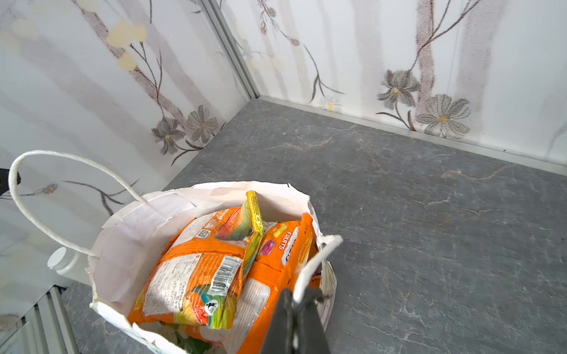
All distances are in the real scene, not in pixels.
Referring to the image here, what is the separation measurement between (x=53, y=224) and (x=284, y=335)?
0.76 metres

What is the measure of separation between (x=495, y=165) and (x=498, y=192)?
5.5cm

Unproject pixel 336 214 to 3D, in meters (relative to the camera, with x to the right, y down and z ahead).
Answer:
(0.105, 0.068, 0.481)

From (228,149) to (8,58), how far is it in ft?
1.48

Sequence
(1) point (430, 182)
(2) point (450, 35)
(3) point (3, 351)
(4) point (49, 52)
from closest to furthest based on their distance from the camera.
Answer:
(2) point (450, 35) → (1) point (430, 182) → (4) point (49, 52) → (3) point (3, 351)

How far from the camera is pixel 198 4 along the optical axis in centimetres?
65.7

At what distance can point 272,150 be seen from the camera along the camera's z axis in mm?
656

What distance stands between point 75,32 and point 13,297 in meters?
0.56

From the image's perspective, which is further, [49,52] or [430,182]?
[49,52]

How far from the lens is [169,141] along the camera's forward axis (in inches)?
28.85

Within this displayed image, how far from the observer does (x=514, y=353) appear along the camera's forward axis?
0.974 feet

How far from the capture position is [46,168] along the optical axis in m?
0.56

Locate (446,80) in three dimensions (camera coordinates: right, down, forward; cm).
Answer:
(30.5, -17.0, 43.9)

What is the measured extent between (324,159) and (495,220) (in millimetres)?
324

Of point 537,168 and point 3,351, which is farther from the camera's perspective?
point 3,351

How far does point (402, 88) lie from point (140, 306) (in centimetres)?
55.1

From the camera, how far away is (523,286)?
1.068 feet

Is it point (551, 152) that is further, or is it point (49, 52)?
point (49, 52)

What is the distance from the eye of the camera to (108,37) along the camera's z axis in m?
0.56

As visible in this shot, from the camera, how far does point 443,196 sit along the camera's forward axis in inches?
16.83

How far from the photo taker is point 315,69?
24.58 inches

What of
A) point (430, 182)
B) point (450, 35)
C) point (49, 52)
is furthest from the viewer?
point (49, 52)

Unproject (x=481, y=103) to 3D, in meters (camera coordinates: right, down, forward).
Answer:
(0.361, -0.127, 0.426)
